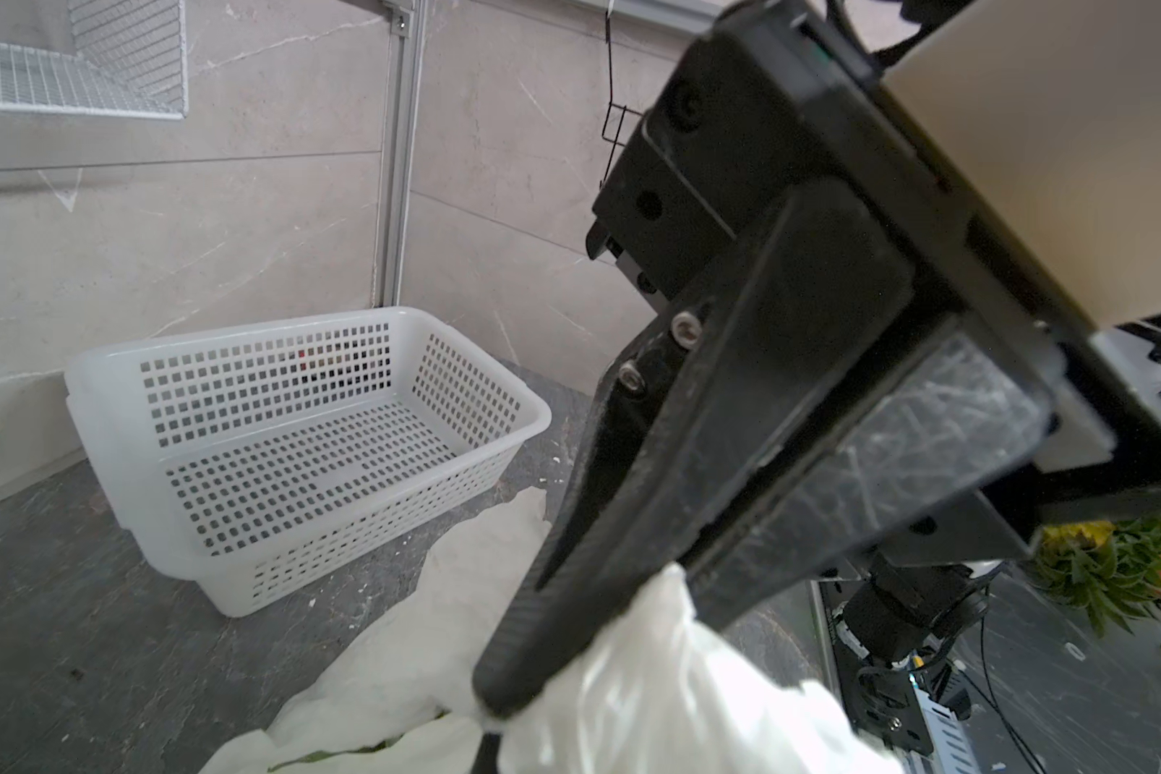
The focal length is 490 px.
The overall length of the basket at (280, 441) works out to 14 in.
The camera sees the basket at (280, 441) at a depth of 20 in.
